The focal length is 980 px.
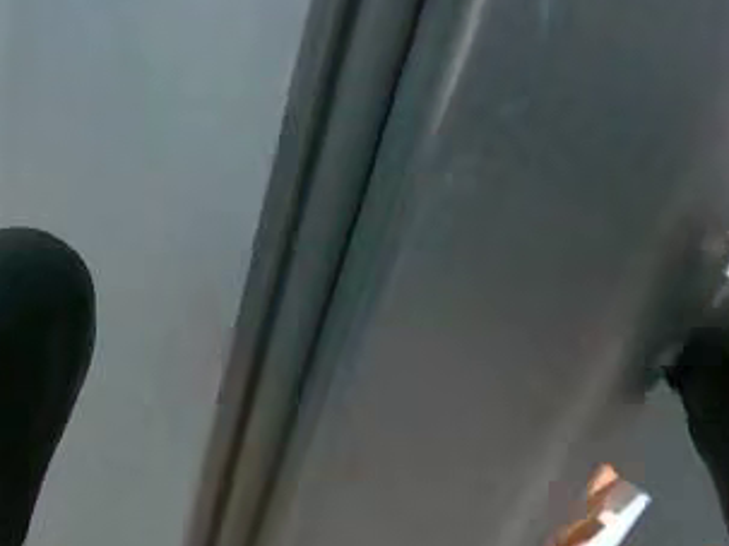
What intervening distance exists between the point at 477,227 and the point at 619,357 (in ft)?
0.071

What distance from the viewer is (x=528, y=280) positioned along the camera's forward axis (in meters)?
0.085

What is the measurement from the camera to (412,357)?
0.090 m

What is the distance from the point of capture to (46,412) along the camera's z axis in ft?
0.293

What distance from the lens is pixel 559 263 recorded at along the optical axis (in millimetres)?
84

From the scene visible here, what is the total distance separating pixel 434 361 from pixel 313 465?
0.018 meters

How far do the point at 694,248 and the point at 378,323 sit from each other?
0.093ft

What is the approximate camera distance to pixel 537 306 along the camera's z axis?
0.087m

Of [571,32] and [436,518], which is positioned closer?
[571,32]

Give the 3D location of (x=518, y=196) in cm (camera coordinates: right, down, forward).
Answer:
(1.2, -0.6, 8.0)

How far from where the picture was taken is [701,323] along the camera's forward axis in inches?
3.83

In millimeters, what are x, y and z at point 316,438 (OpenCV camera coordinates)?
(-5, 17, 97)

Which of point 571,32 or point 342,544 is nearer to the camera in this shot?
point 571,32

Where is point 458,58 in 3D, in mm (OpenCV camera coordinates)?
(7, -16, 73)

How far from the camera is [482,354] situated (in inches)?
3.54

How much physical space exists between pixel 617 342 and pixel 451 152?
0.027 meters

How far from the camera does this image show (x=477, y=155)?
0.077m

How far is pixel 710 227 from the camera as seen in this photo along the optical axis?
0.086 m

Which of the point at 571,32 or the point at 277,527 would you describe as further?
the point at 277,527
